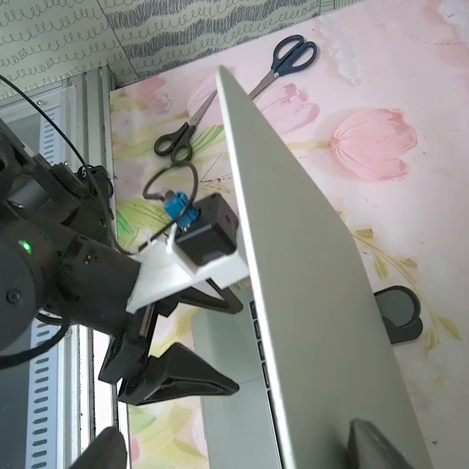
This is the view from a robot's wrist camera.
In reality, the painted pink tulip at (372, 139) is 10.8 centimeters wide.
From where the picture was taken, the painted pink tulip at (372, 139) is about 46.3 centimeters away.
